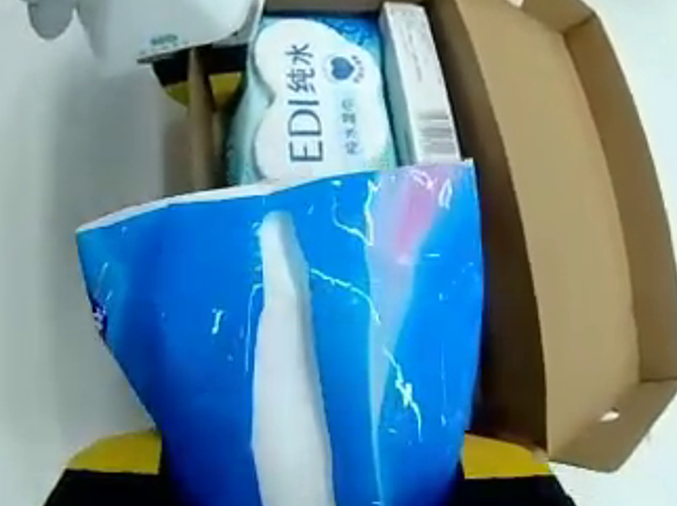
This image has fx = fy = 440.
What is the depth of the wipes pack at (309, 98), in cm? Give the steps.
True size ≈ 8.0 cm
Opposite edges: (241, 101), (384, 95)
Apparent size = sqrt((384 - 241)^2 + (101 - 95)^2) = 143 px
Depth = focal length * true size / apparent size = 440 * 8.0 / 143 = 24.6 cm
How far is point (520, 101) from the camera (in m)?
0.230
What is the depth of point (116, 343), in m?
0.086
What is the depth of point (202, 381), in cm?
7.7
